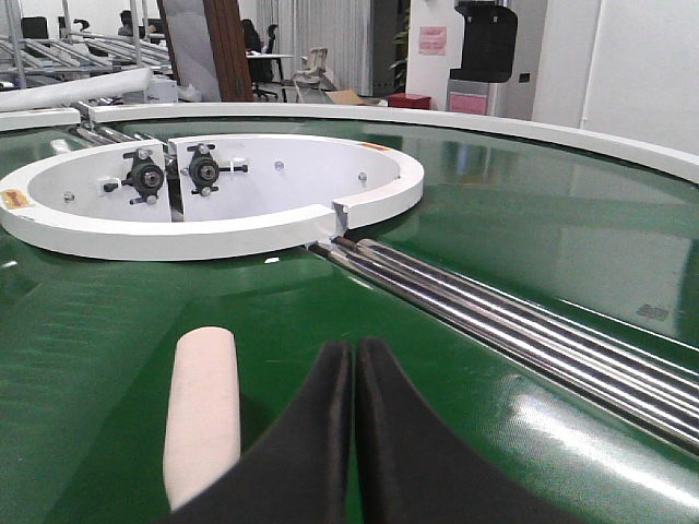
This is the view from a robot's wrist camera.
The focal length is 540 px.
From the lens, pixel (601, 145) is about 121 centimetres away.
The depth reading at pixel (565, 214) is 81 centimetres.
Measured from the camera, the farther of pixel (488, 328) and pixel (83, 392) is pixel (488, 328).
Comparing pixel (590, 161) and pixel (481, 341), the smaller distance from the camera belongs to pixel (481, 341).
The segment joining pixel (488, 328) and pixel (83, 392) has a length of 34 centimetres.
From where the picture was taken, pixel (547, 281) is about 60 centimetres away.
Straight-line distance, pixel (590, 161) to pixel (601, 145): 8 centimetres.
